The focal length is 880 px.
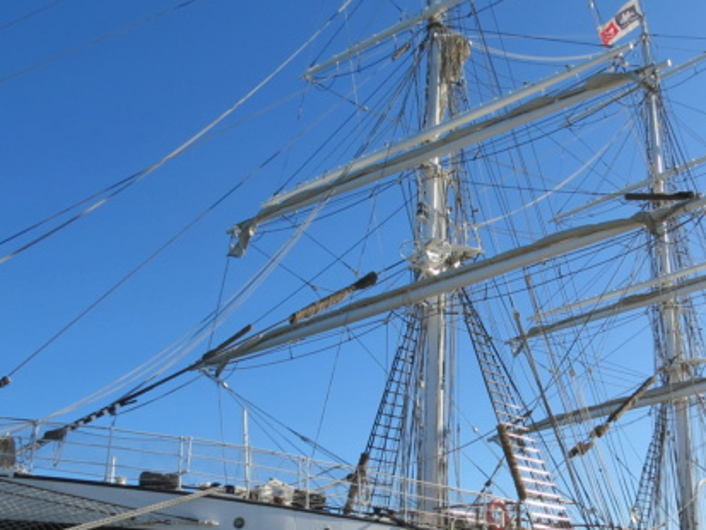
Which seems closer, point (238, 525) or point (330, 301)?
point (238, 525)

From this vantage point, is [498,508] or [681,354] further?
[681,354]

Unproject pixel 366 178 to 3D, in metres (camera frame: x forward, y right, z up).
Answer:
(20.87, 0.37, 1.98)

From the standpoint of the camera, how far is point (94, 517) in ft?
36.9

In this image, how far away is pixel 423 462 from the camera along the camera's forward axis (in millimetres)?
17414

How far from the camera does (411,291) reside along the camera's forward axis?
61.2 ft

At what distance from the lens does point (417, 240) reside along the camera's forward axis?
67.5 feet

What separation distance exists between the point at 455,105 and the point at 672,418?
15.5 m

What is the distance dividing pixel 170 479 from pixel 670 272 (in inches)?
935

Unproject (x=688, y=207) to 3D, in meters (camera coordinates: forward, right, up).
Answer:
(18.75, 7.35, 1.28)

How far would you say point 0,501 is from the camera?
1133cm

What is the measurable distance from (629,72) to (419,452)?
370 inches

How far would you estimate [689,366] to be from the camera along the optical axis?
3240 centimetres

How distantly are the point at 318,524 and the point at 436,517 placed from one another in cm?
363

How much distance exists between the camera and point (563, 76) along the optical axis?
65.2ft

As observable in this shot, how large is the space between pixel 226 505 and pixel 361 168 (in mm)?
11044

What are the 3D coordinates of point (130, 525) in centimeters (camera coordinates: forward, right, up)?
(1118, -274, -326)

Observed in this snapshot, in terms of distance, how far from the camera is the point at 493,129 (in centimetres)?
1966

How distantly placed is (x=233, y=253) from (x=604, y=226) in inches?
354

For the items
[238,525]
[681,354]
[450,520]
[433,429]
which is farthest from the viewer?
[681,354]

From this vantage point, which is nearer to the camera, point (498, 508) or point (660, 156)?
point (498, 508)

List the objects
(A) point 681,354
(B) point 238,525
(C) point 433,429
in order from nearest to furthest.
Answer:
(B) point 238,525 → (C) point 433,429 → (A) point 681,354

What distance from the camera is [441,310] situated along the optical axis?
19.6m
